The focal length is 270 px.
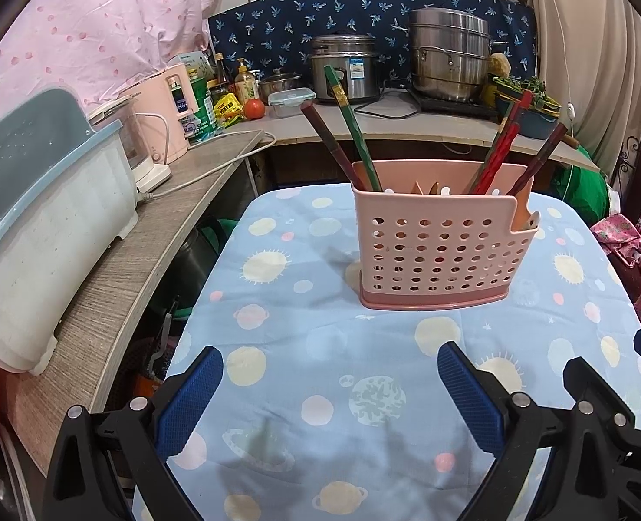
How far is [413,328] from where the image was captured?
26.3 centimetres

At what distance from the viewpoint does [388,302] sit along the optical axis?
283 millimetres

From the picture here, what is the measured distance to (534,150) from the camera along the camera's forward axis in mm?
511

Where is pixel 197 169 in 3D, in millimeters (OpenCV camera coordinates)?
(-258, -192, 496)

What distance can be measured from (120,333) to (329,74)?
0.325m

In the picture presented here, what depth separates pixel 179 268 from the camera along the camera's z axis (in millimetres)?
535

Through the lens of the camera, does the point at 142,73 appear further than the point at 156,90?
Yes

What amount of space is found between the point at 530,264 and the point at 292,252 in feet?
1.124

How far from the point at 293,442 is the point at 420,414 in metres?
0.118

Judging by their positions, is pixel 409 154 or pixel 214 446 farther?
pixel 409 154

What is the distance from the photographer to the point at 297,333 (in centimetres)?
28.1

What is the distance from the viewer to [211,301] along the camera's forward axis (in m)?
0.330

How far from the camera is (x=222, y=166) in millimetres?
469

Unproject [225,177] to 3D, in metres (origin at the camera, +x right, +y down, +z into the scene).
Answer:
(-0.177, -0.154, 0.460)

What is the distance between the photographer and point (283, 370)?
0.251 meters

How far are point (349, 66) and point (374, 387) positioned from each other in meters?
0.884

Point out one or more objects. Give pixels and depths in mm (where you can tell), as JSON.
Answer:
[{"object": "steel steamer pot", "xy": [450, 51]}, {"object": "pink appliance", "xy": [162, 107], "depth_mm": 488}, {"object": "pink perforated utensil holder", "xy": [439, 250], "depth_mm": 220}, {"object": "blue-lidded white bin", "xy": [45, 228]}, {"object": "rice cooker", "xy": [349, 68], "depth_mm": 700}, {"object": "blue planet-print tablecloth", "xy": [309, 333], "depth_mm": 279}]

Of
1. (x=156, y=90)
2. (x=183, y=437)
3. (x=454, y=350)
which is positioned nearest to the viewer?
(x=183, y=437)
